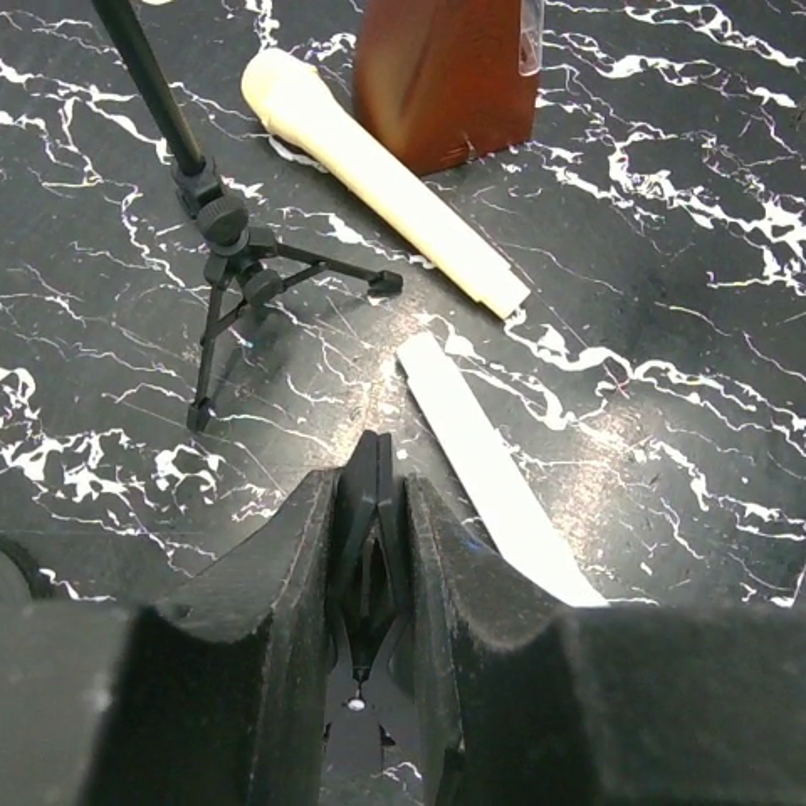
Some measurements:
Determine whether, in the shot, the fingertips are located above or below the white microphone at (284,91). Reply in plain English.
The fingertips appear below the white microphone at (284,91) in the shot.

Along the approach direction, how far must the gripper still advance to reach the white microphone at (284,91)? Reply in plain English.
About 33.8 centimetres, forward only.

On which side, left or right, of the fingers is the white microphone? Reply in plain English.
I'd say left.

